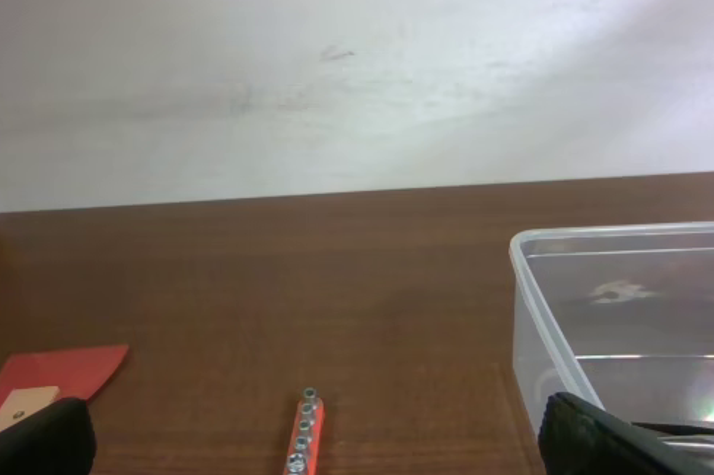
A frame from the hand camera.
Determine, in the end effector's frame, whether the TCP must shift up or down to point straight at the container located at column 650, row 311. Shift down.
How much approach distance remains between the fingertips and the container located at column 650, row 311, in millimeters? Something like 196 millimeters.
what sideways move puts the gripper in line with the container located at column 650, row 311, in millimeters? My estimate is 222 millimeters right.
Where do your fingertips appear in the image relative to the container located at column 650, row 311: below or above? The fingertips appear below the container located at column 650, row 311 in the image.
